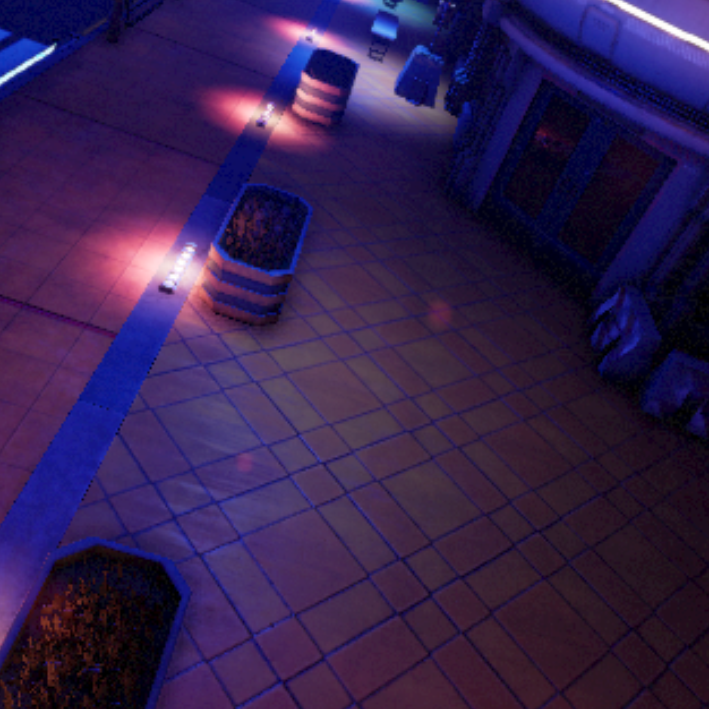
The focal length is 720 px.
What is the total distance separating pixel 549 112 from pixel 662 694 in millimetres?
9487

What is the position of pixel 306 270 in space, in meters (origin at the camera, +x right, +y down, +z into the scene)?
(-0.71, -1.18, 10.51)

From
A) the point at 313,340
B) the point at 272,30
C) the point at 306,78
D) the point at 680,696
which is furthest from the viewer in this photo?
the point at 272,30

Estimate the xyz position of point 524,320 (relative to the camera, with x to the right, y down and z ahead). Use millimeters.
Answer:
(2636, -495, 11514)

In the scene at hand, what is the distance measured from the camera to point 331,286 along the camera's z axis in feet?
34.1

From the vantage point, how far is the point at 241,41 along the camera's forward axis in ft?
57.2

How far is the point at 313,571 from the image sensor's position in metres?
6.51

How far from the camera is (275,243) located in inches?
365

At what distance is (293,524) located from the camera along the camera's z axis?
6856mm

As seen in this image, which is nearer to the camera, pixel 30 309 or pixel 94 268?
pixel 30 309

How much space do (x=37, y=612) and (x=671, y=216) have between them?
10429 mm

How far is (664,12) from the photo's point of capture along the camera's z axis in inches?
379

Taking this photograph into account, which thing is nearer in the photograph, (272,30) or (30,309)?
(30,309)

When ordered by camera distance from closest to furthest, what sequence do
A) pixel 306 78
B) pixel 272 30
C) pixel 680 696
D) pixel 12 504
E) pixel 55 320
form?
pixel 12 504
pixel 680 696
pixel 55 320
pixel 306 78
pixel 272 30

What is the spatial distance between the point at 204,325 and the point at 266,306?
77 centimetres

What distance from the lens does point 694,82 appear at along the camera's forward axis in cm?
971

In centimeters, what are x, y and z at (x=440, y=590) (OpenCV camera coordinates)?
(81, 227, 684)

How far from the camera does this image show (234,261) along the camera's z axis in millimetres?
8482

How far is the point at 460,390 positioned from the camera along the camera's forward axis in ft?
31.1

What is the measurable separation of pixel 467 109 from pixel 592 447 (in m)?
10.7

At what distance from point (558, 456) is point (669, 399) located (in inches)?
94.2

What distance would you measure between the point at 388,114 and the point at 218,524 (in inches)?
497

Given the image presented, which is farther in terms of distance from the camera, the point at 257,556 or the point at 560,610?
the point at 560,610
